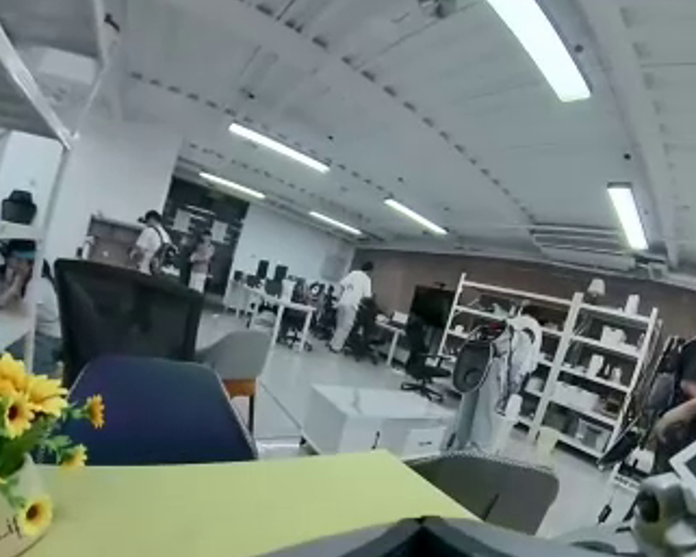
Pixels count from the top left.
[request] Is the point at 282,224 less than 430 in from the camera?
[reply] yes
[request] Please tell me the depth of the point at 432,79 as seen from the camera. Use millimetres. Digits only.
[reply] 2535
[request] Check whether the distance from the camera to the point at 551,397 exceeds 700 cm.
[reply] no
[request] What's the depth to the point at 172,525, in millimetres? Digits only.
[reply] 295
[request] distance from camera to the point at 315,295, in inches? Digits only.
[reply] 194.7
